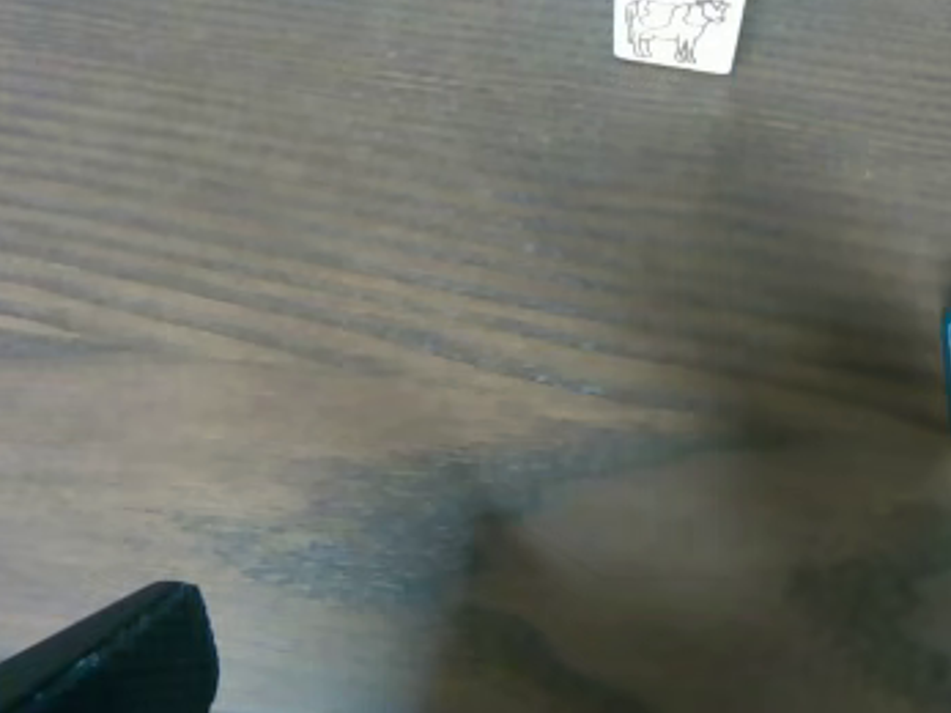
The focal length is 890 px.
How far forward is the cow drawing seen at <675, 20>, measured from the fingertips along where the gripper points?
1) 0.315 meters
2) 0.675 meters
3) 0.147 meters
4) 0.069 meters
3
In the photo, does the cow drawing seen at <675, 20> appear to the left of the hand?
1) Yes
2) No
2
